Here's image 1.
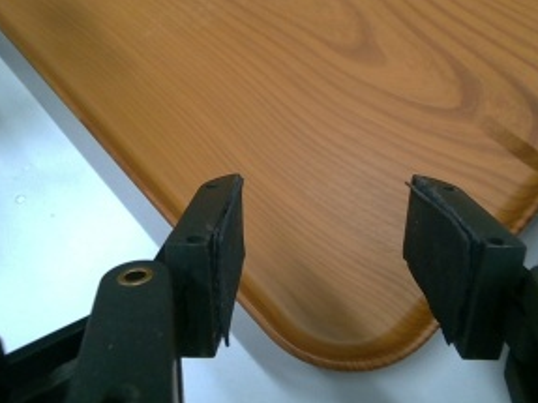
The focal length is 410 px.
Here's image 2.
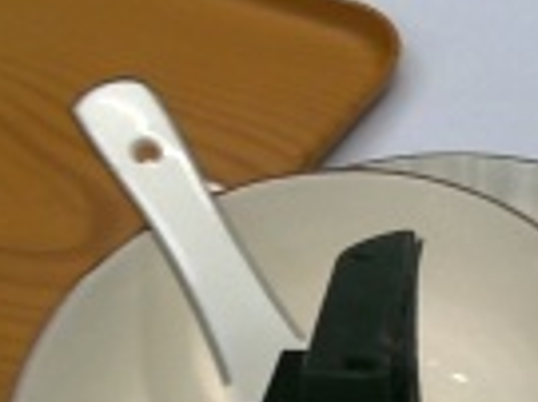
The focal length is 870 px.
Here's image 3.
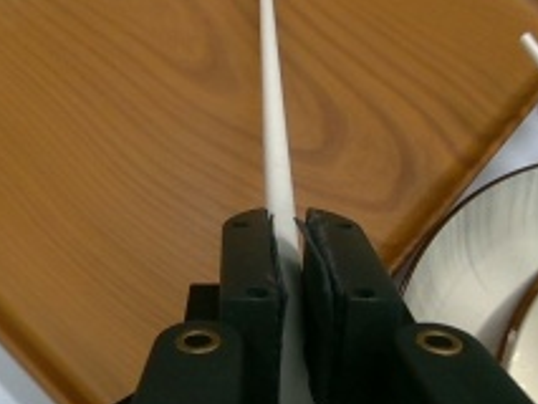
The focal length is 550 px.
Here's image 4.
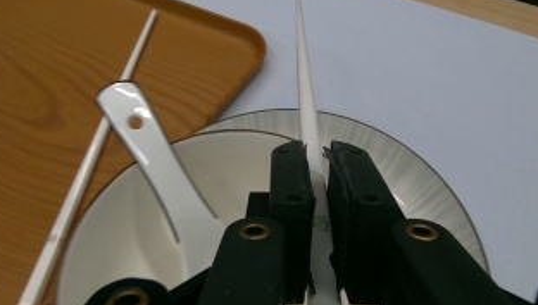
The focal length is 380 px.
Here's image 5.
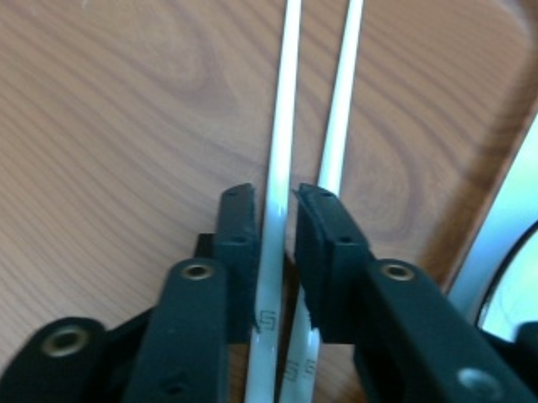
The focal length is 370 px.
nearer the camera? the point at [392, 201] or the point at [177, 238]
the point at [177, 238]
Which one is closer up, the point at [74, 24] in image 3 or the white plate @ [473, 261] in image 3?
the white plate @ [473, 261] in image 3
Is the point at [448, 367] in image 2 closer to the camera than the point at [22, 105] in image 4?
yep
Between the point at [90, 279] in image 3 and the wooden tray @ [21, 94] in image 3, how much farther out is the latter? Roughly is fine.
28 millimetres
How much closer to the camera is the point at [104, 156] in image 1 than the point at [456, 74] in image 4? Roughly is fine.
120 millimetres
